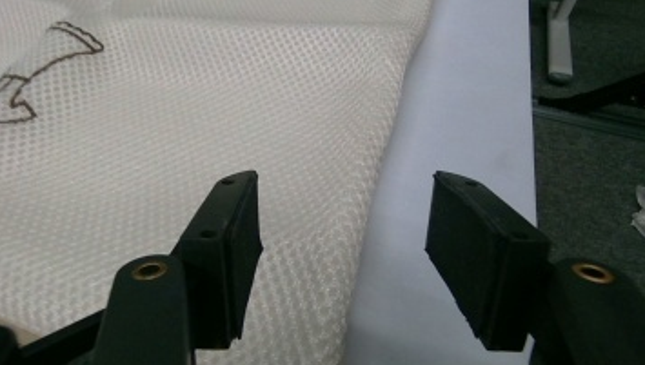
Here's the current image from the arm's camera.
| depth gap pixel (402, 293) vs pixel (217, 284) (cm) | 7 |
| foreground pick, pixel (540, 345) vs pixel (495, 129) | pixel (540, 345) |
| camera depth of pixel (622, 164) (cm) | 109 |
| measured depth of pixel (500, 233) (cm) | 7 |
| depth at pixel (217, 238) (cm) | 7 |
